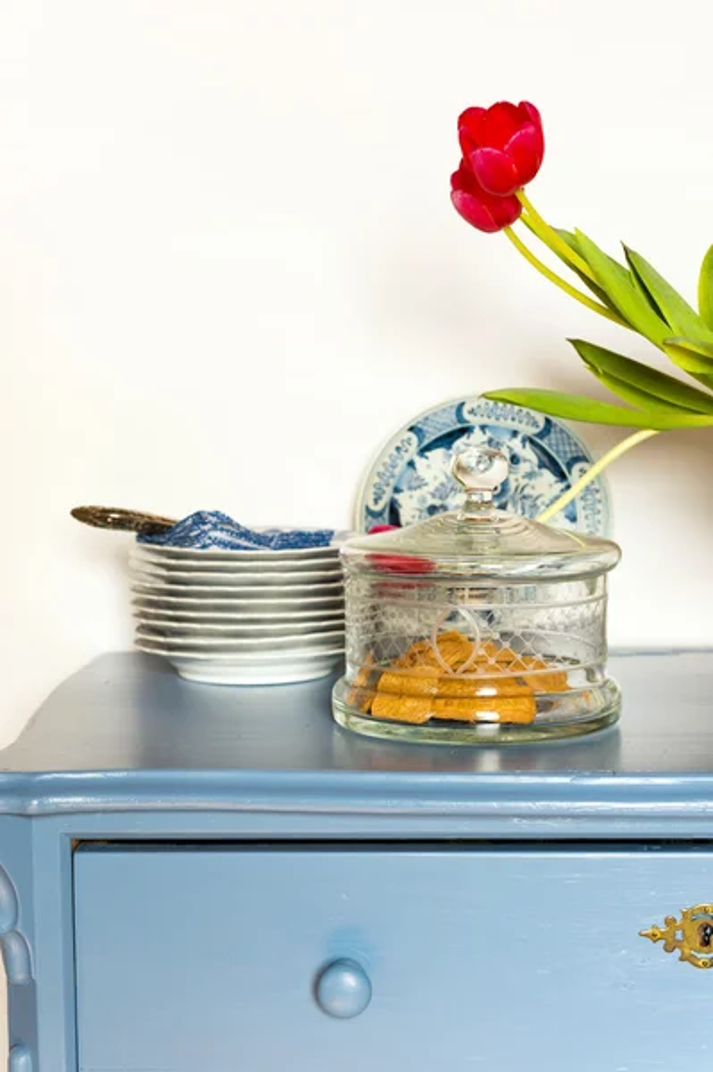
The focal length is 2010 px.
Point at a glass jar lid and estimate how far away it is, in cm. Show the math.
Pixel: (481, 536)
Endpoints: (349, 540), (617, 547)
Size in the image = √((617 - 349)² + (547 - 540)²) = 268 px
Physical size ≈ 17.7 cm
Depth = focal length · physical size / size in the image = 2010 · 17.7 / 268 = 132.8 cm
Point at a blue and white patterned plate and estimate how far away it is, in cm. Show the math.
Pixel: (481, 426)
Endpoints: (370, 469), (603, 479)
Size in the image = √((603 - 370)² + (479 - 469)²) = 233 px
Physical size ≈ 18.2 cm
Depth = focal length · physical size / size in the image = 2010 · 18.2 / 233 = 157.0 cm
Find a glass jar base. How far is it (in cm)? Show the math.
Pixel: (486, 731)
Endpoints: (340, 724), (619, 713)
Size in the image = √((619 - 340)² + (724 - 713)²) = 279 px
Physical size ≈ 18.1 cm
Depth = focal length · physical size / size in the image = 2010 · 18.1 / 279 = 130.4 cm
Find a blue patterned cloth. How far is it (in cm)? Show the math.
Pixel: (234, 535)
Endpoints: (138, 536), (331, 538)
Size in the image = √((331 - 138)² + (538 - 536)²) = 193 px
Physical size ≈ 13.9 cm
Depth = focal length · physical size / size in the image = 2010 · 13.9 / 193 = 144.8 cm
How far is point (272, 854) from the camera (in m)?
1.23
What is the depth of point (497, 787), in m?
1.21
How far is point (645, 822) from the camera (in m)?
1.23
